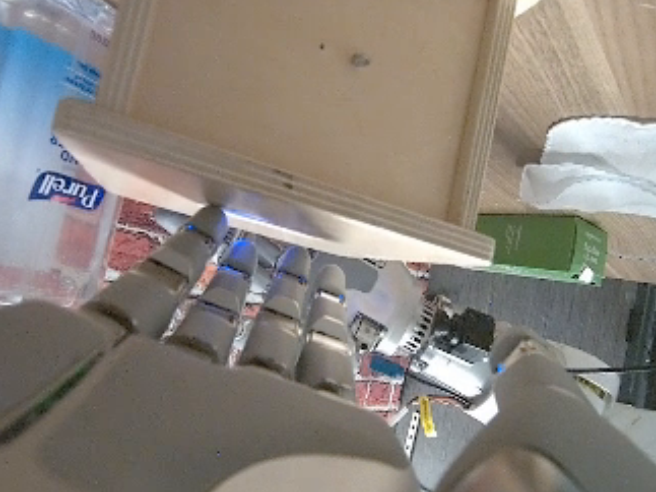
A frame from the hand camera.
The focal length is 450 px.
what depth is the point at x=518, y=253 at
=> ~53.9 cm
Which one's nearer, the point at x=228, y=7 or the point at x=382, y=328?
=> The point at x=228, y=7
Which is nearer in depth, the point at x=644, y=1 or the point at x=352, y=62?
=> The point at x=352, y=62
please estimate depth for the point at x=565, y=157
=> ~31.9 cm
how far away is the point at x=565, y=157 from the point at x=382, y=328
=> ~17.1 cm
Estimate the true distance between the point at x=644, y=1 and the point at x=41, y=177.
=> ~30.3 cm
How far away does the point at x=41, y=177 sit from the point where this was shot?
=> ~25.8 cm
